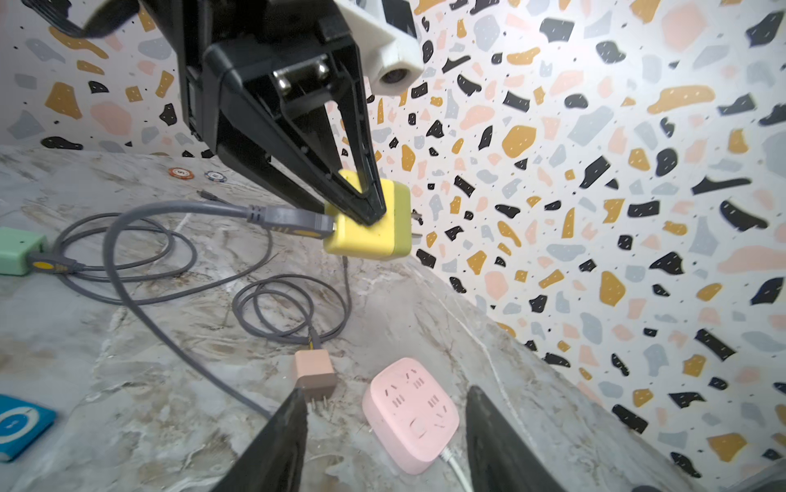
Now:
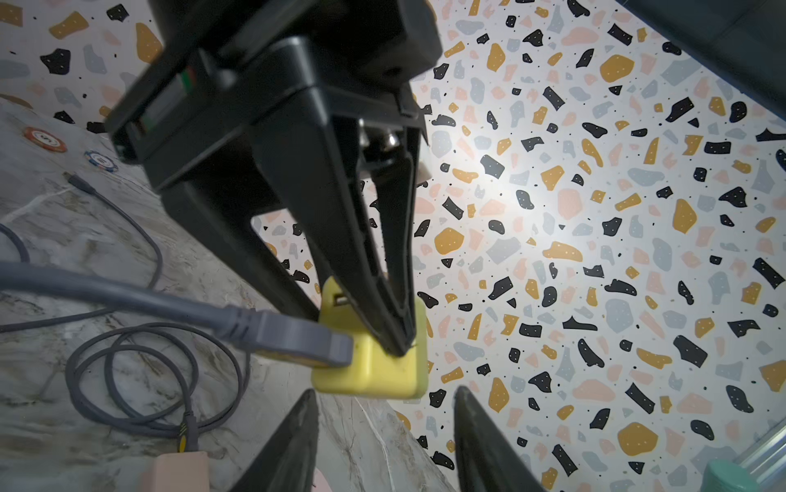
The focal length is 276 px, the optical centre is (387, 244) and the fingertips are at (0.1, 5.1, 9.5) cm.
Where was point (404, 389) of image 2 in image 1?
[380, 248]
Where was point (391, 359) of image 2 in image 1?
[363, 228]
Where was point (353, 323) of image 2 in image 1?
[332, 208]
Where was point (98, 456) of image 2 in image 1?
[264, 354]
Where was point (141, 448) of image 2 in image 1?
[287, 350]
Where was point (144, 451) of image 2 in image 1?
[289, 352]
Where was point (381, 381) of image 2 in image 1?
[355, 241]
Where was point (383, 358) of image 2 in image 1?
[356, 227]
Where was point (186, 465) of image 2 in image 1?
[314, 357]
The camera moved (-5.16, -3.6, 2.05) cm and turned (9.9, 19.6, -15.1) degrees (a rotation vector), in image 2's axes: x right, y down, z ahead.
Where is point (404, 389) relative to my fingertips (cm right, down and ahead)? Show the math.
Same point in image 1: (380, 248)
Lens distortion: small
Without the rotation = (380, 248) rotated by (-9.9, -19.6, 15.1) degrees = (273, 283)
Disparity in x = 273 - 404 = -131 px
Pixels from centre = 273 - 387 = -114 px
Depth = (focal length * move right - pixels from centre * move ahead) / disparity = (276 * (-5.16) - (-114) * 2.05) / (-131) = (-1424.16 - (-233.7)) / (-131) = -1190.46 / (-131) = 9.1 cm
Right of the camera: about 0.6 cm
Down from the camera: about 4.5 cm
From the fingertips = (right, down, depth) - fingertips = (0.6, 4.5, 9.1) - (0.1, 5.1, 9.5) = (0.5, -0.6, -0.4) cm
Would closing now pinch that exact spot? yes
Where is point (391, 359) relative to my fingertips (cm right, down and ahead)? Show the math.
Same point in image 1: (363, 228)
Lens distortion: small
Without the rotation = (363, 228) rotated by (-9.9, -19.6, 15.1) degrees = (261, 257)
Disparity in x = 261 - 391 = -130 px
Pixels from centre = 261 - 387 = -126 px
Depth = (focal length * move right - pixels from centre * move ahead) / disparity = (276 * (-5.16) - (-126) * 2.05) / (-130) = (-1424.16 - (-258.3)) / (-130) = -1165.86 / (-130) = 9.0 cm
Right of the camera: about 0.1 cm
Down from the camera: about 3.5 cm
From the fingertips = (right, down, depth) - fingertips = (0.1, 3.5, 9.0) - (0.1, 5.1, 9.5) = (0.0, -1.6, -0.5) cm
Would closing now pinch that exact spot? maybe
